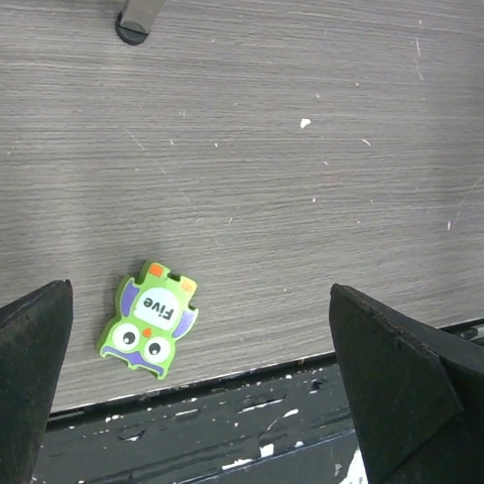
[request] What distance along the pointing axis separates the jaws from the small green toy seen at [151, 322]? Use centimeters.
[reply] 6.2 cm.
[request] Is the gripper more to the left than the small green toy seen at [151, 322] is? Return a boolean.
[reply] False
